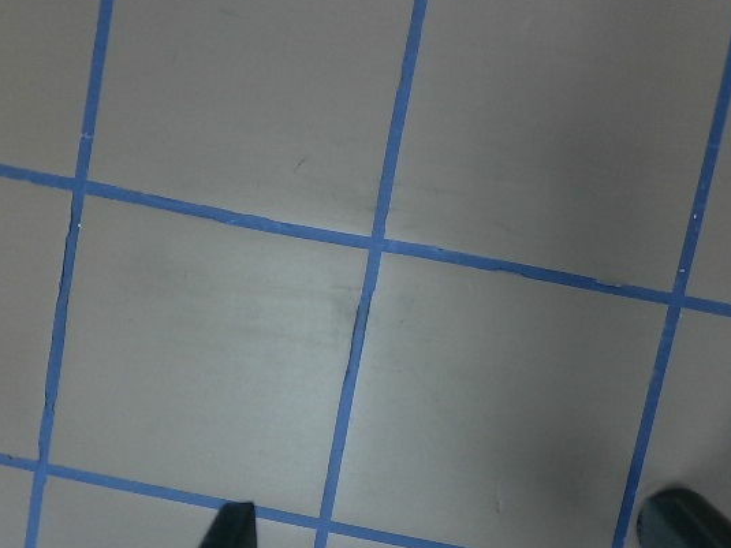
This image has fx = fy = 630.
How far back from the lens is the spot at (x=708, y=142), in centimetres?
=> about 47.2 cm
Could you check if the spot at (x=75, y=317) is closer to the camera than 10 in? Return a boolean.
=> false
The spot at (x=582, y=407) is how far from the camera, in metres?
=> about 0.496 m
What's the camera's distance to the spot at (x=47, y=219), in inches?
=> about 20.5 in
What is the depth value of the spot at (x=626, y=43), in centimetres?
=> about 47.2 cm
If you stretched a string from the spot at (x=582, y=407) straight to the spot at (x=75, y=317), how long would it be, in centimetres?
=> about 41.6 cm
